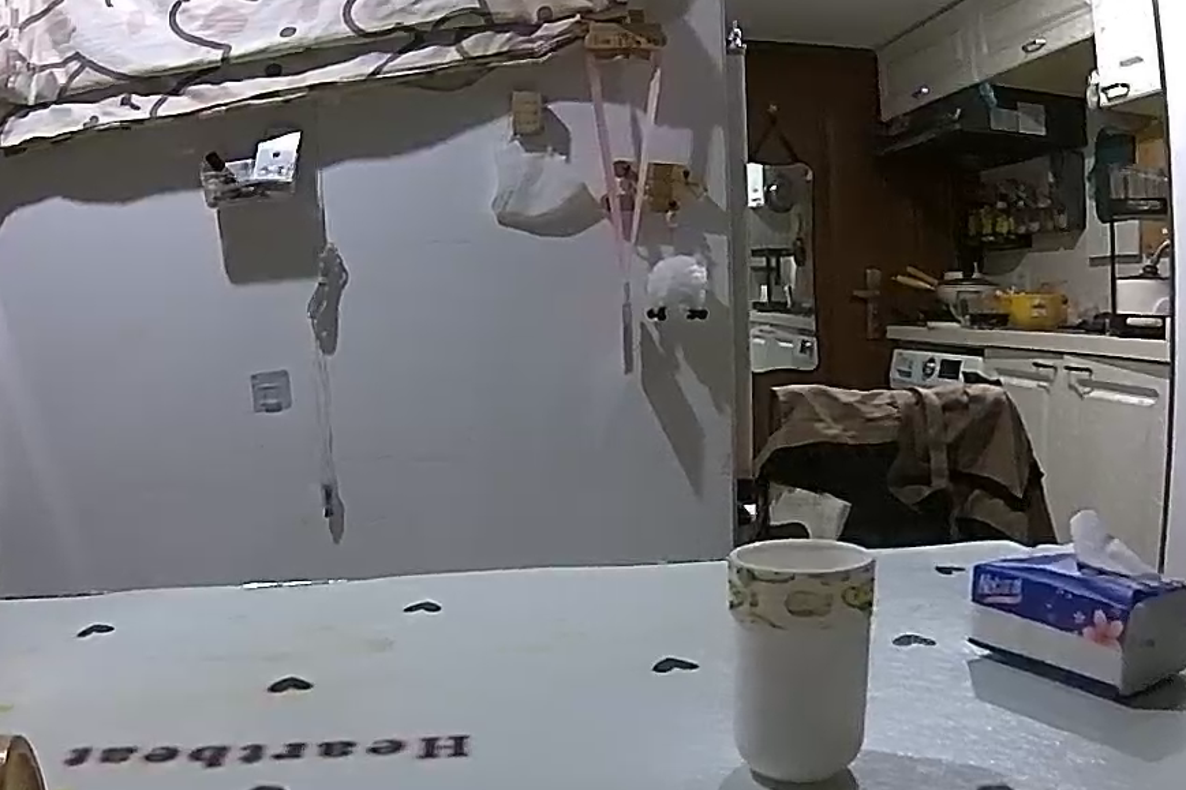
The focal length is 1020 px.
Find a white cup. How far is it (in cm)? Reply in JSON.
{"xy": [803, 596], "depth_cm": 42.6}
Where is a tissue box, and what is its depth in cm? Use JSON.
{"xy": [1121, 633], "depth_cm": 51.2}
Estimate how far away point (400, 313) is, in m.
1.384
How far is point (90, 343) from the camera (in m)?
1.318
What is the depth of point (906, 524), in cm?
149.3
